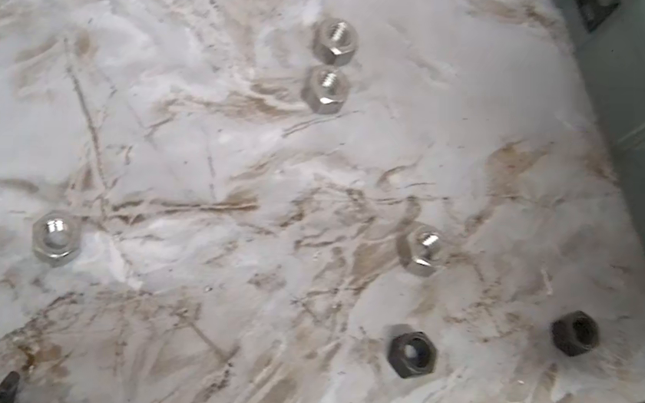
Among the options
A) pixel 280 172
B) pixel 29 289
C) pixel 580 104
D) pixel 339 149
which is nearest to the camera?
pixel 29 289

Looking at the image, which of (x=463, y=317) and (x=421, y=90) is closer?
(x=463, y=317)

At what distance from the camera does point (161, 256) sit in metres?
0.253

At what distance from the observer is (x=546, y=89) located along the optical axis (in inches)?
16.36

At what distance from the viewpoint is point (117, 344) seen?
0.737 feet

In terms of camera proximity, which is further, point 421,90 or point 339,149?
point 421,90

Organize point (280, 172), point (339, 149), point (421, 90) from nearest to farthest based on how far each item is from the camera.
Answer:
point (280, 172) → point (339, 149) → point (421, 90)

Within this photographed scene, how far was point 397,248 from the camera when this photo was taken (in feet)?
1.020

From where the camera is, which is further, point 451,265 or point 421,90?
point 421,90

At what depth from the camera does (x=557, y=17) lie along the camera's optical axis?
1.487 feet

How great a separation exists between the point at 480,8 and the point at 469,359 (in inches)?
9.48

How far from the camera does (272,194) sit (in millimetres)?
294

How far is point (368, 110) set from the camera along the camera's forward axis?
1.140 ft

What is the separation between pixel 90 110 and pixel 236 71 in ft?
0.296

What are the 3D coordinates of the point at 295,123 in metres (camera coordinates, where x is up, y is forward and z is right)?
(0.040, 0.321, -0.019)

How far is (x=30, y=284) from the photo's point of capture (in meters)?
0.221

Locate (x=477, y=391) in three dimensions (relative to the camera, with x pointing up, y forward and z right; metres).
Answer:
(-0.097, 0.291, 0.081)

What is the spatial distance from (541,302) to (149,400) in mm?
235

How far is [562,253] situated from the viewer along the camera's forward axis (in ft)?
1.169

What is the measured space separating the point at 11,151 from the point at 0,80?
40 millimetres

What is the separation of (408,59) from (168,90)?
0.162 metres

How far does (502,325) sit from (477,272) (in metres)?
0.031

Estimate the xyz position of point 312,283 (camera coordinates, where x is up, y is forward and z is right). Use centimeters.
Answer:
(-4.2, 28.0, -0.7)
